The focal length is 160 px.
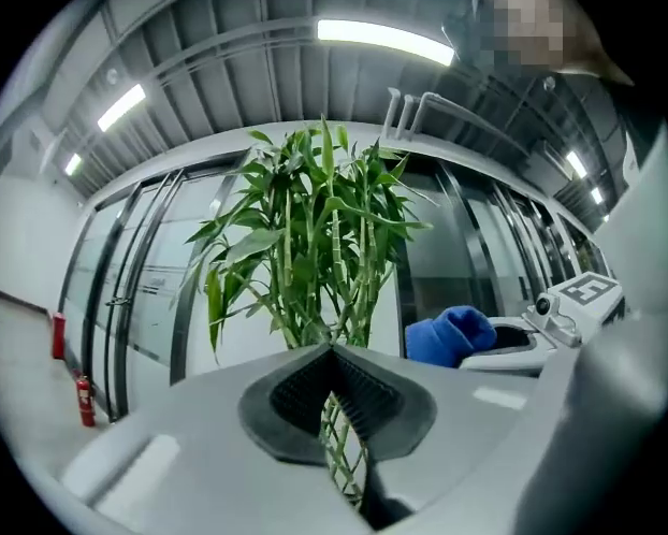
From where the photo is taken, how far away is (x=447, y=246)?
41.99 inches

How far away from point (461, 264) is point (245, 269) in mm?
1327

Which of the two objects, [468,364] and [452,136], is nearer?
[468,364]

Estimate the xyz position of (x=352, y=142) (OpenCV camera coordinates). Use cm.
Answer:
(19.3, -124.0, 136.9)

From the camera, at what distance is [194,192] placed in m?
1.134

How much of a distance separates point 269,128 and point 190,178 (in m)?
1.056

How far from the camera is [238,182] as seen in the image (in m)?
1.095

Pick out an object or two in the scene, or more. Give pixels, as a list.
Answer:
- plant [307,243]

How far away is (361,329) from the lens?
0.356 m

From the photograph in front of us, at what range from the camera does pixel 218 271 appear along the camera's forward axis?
1.128 ft

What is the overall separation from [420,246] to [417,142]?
1.440 meters

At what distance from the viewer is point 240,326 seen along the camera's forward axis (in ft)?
2.333

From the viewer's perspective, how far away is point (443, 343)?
0.103 metres

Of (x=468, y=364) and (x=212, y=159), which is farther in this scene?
(x=212, y=159)

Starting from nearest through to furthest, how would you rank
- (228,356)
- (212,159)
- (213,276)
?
(213,276) < (228,356) < (212,159)

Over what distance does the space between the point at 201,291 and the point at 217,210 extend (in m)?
0.593

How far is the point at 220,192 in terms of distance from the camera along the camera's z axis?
1038 mm

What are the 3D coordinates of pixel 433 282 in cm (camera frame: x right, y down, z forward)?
(64.0, 9.3, 95.4)
